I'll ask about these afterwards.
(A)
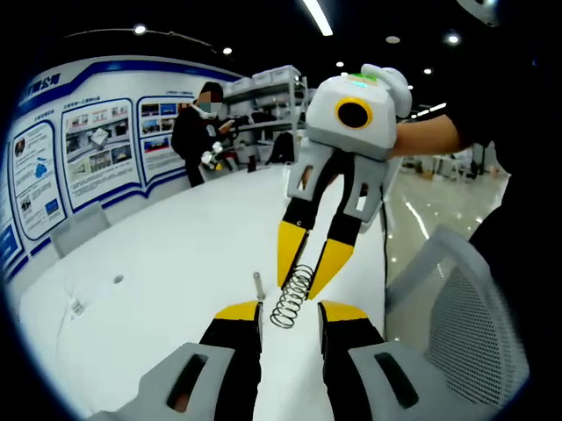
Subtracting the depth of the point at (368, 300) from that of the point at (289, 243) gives -15 centimetres.
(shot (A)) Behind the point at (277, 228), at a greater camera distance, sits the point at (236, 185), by 56 centimetres.
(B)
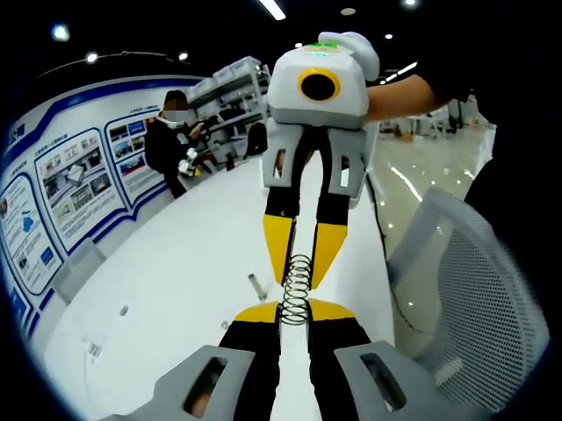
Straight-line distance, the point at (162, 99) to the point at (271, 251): 311 centimetres.
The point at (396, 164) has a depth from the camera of 274 centimetres.
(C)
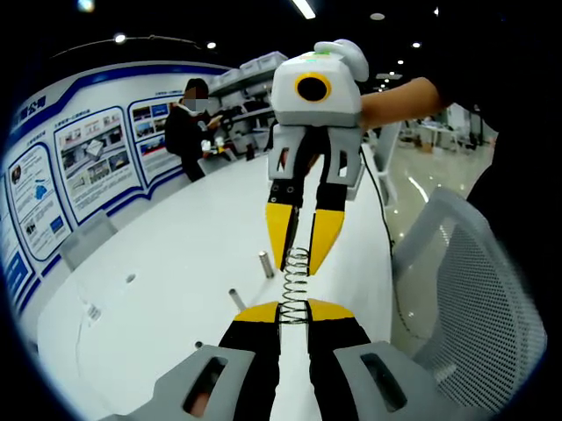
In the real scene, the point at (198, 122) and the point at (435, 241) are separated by 167 centimetres, point to point.
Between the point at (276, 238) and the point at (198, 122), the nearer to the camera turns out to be the point at (276, 238).
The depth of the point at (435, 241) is 23 centimetres.
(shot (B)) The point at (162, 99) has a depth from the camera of 191 centimetres.
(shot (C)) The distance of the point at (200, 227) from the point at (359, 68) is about 59 centimetres.
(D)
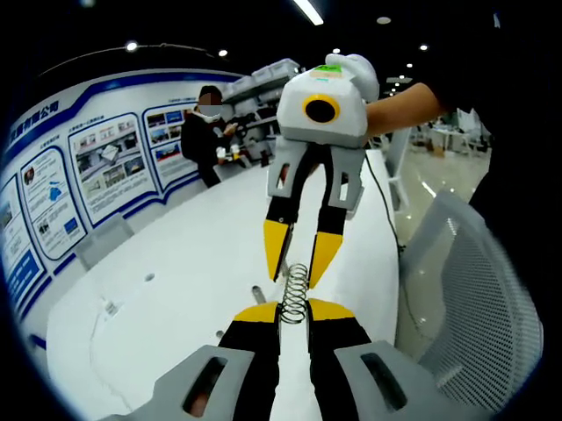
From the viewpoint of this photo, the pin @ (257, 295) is 27 centimetres away.
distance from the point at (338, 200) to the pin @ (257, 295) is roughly 21 centimetres
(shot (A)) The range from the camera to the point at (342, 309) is 9 centimetres.
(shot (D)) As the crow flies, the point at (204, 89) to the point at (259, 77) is 127 centimetres.
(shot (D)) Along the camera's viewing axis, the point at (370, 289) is 28 centimetres out.
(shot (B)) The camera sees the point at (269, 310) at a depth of 9 centimetres.
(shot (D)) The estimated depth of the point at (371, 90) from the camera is 12 centimetres.
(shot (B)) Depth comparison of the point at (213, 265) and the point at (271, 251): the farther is the point at (213, 265).
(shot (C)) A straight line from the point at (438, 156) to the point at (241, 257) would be 485 centimetres long.
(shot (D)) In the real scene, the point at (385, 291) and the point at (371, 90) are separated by 29 centimetres, point to point.
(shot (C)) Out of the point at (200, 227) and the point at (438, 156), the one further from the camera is the point at (438, 156).
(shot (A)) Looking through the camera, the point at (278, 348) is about 22 centimetres away.
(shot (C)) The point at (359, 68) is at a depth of 11 centimetres.
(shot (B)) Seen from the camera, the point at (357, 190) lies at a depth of 13 centimetres.
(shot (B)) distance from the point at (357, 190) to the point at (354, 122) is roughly 5 centimetres
